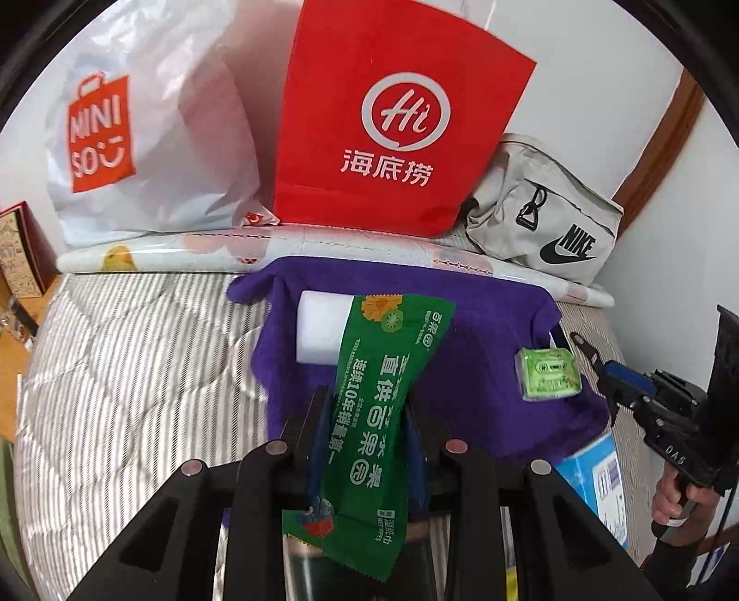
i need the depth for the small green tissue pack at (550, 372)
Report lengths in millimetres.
241 mm, roughly.

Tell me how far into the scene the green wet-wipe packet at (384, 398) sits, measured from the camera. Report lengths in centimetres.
Depth: 10.8 cm.

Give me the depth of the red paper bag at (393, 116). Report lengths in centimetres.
Maybe 21.0 cm.

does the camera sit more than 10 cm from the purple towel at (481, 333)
yes

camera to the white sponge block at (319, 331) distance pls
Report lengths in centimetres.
It's roughly 19.9 cm from the lens.

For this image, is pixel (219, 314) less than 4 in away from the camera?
no

